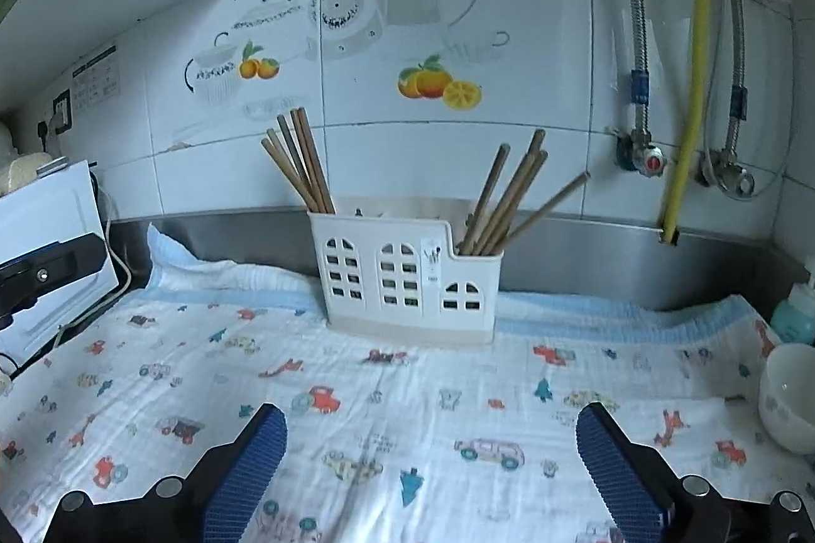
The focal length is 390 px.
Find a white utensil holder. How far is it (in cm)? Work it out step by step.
Pixel: (396, 281)
Opposite edges: (320, 276), (498, 285)
Span in pixels = sqrt((498 - 320)^2 + (285 - 276)^2) = 178 px
Real span: about 18.9 cm
Depth = focal length * real span / span in pixels = 390 * 18.9 / 178 = 41.4 cm
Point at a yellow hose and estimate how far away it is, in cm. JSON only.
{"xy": [675, 210], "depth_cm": 41.5}
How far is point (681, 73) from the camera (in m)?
0.34
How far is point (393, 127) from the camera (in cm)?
44.3
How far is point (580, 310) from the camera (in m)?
0.47
